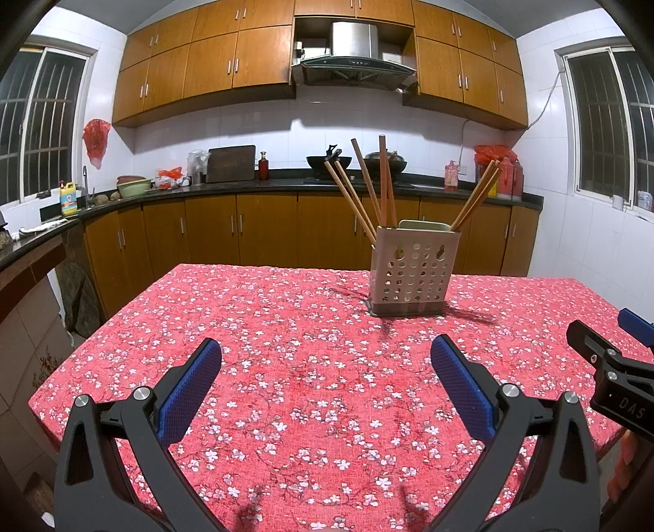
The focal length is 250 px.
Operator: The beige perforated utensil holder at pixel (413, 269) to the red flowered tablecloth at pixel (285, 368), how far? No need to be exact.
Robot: 0.2 metres
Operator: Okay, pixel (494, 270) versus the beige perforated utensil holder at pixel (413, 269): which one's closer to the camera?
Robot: the beige perforated utensil holder at pixel (413, 269)
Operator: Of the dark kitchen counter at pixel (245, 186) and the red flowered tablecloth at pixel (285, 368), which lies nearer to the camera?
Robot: the red flowered tablecloth
